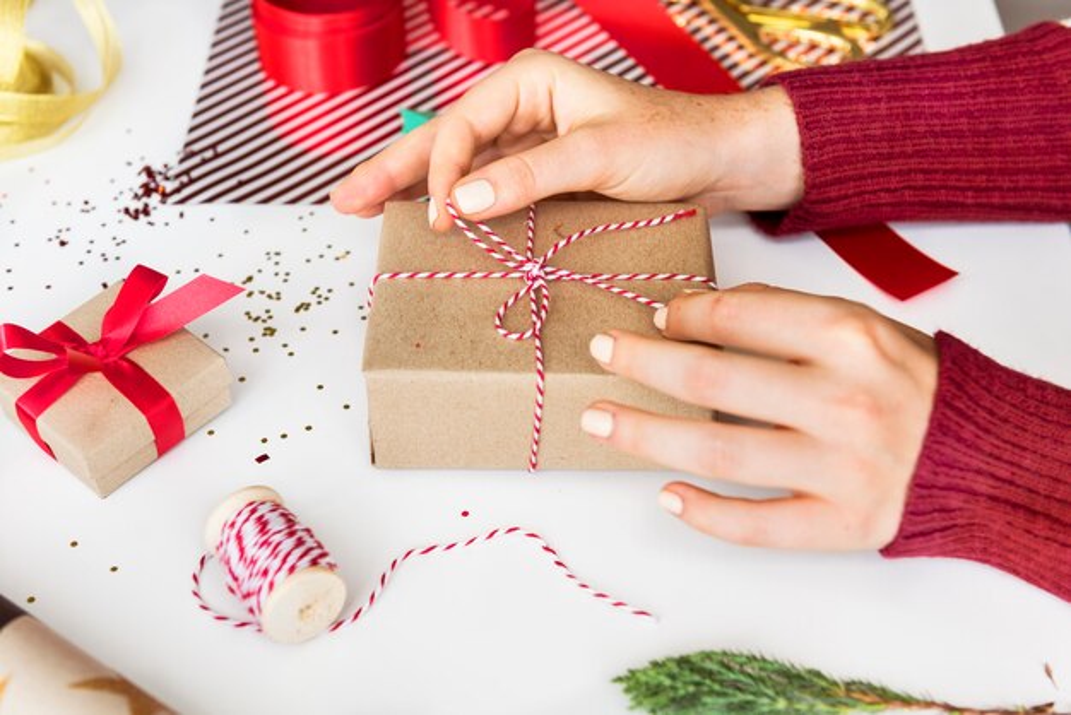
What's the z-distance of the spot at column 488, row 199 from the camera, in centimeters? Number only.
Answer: 59.5
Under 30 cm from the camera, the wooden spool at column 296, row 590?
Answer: No
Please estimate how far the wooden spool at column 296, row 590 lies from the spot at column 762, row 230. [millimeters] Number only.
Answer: 256
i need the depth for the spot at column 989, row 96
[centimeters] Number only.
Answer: 68.0
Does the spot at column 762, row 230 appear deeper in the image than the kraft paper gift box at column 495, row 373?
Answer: Yes
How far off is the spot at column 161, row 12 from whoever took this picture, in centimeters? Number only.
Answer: 78.7
